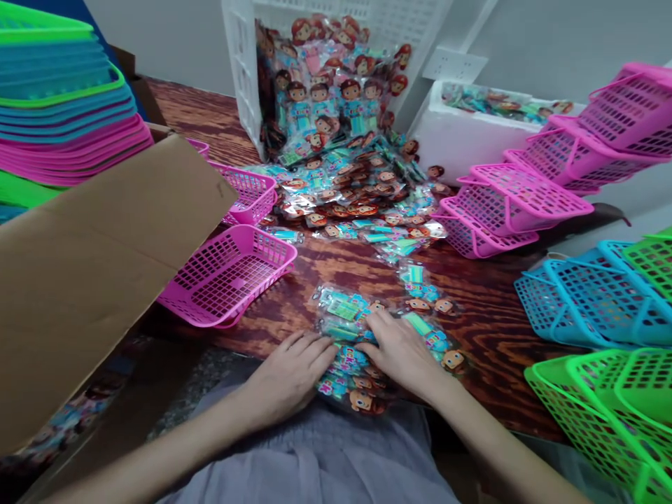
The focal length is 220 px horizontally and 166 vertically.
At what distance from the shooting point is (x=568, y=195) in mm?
453

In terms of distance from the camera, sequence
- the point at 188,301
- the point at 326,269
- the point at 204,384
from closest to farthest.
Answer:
1. the point at 188,301
2. the point at 326,269
3. the point at 204,384

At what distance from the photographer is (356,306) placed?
41.6 centimetres

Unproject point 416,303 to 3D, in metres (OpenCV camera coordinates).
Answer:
(0.158, 0.137, 0.451)

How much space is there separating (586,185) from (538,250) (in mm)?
241

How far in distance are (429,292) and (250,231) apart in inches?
15.52

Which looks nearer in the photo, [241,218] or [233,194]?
[233,194]

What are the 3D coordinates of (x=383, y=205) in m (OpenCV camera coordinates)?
(0.130, -0.172, 0.623)

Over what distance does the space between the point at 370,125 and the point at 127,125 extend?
1.742ft

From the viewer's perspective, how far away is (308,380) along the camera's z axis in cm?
26.7

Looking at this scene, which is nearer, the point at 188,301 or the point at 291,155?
the point at 188,301

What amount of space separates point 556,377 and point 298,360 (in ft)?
1.285

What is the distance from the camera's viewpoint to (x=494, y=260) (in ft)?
1.955

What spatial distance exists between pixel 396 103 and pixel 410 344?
2.617 ft

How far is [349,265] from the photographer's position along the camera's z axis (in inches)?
19.09

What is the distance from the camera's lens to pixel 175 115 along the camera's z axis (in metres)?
0.743

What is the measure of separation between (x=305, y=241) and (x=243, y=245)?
142 millimetres

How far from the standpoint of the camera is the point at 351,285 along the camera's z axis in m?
0.457

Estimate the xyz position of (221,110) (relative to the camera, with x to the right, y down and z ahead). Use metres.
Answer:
(-0.454, -0.745, 0.822)

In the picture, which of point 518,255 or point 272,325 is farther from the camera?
point 518,255

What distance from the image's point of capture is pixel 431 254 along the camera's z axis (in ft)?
1.851

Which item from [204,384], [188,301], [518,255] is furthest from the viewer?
[204,384]

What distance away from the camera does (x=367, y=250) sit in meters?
0.524
